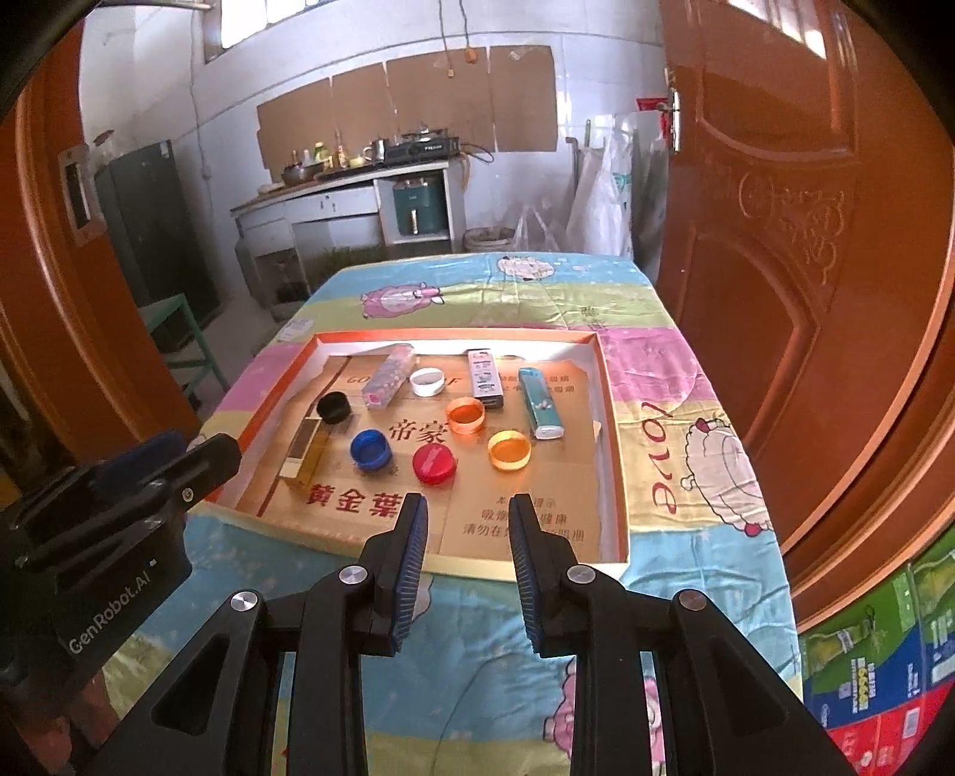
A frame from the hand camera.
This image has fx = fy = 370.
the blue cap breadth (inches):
1.2
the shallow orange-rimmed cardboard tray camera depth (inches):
8.8
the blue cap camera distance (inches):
10.6
